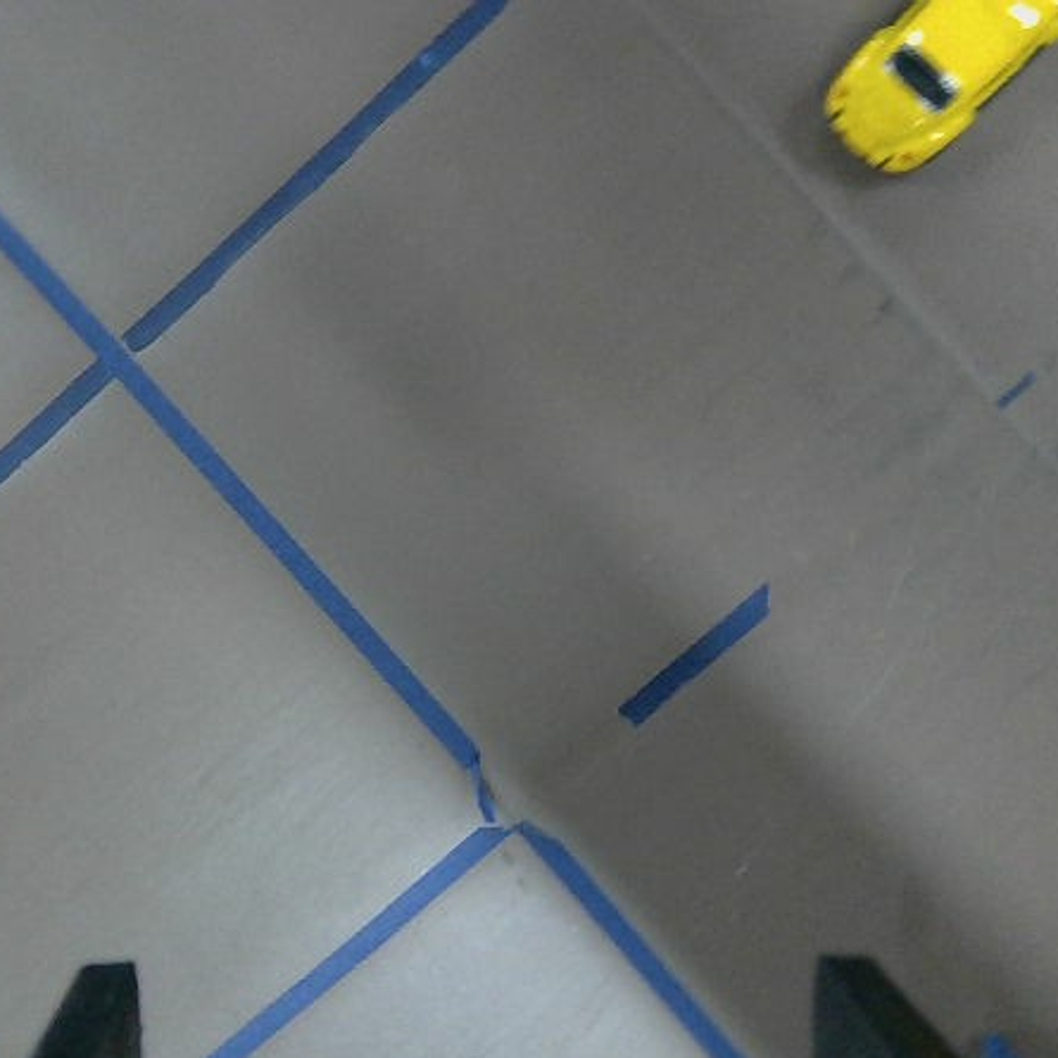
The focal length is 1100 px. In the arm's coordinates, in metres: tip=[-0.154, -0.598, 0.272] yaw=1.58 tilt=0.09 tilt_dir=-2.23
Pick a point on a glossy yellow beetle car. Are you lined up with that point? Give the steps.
Glossy yellow beetle car: at (926, 72)
Going straight down, the gripper lands at: (480, 685)
Error right in the image ~ 0.162 m
Error up in the image ~ 0.225 m
Image right, in the arm's axes = (cos(yaw), sin(yaw)) = (cos(1.58), sin(1.58)) = (-0.009, 1.000)
Image up, in the arm's axes = (-sin(yaw), cos(yaw)) = (-1.000, -0.009)
Move = error right * image right + error up * image up = 0.162 * (-0.009, 1.000) + 0.225 * (-1.000, -0.009) = (-0.226, 0.160) m
Goal = tip + move = (-0.154, -0.598) + (-0.226, 0.160) = (-0.380, -0.438) m
Length of the move = sqrt((-0.226)**2 + 0.160**2) = 0.277 m
Lined up (within 0.02 m)? 0.277 >= 0.02, so no
